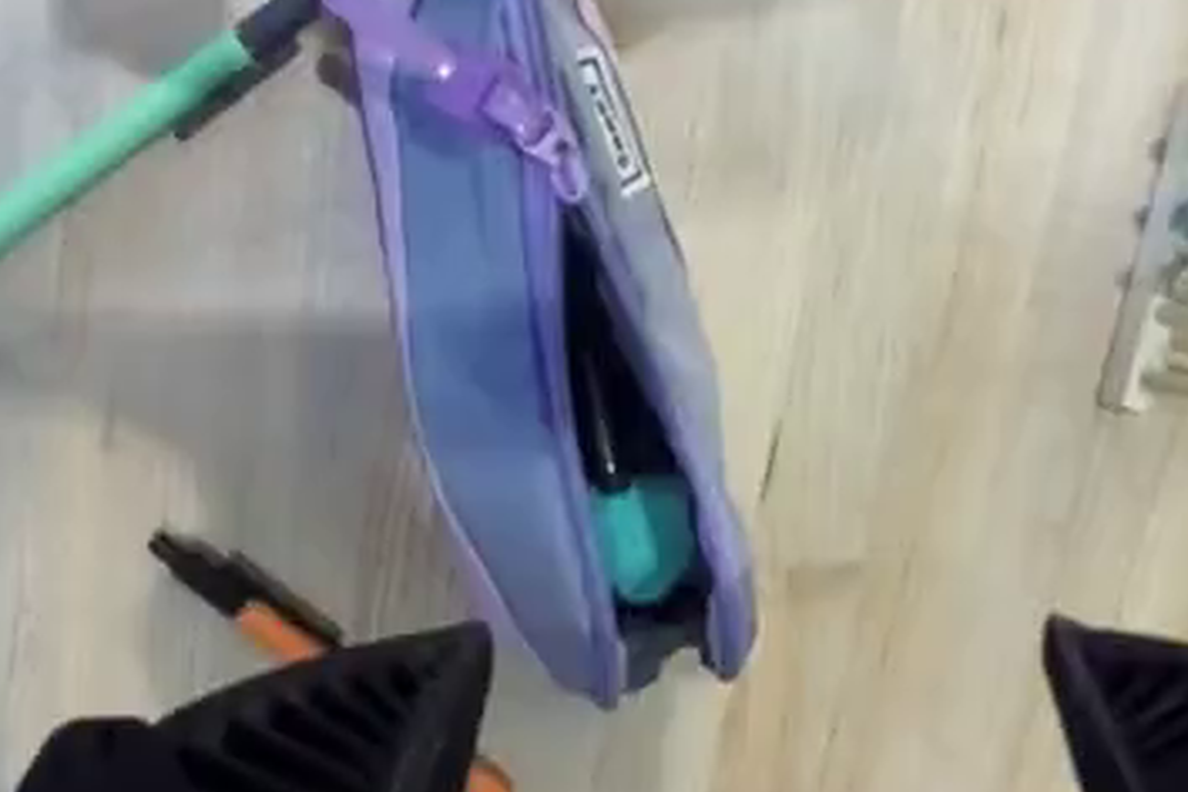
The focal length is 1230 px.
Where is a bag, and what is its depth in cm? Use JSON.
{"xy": [548, 317], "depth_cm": 30.9}
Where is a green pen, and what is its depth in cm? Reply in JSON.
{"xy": [213, 78], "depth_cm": 34.2}
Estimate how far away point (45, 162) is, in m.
0.34
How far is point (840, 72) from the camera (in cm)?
41.6
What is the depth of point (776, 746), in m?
0.47
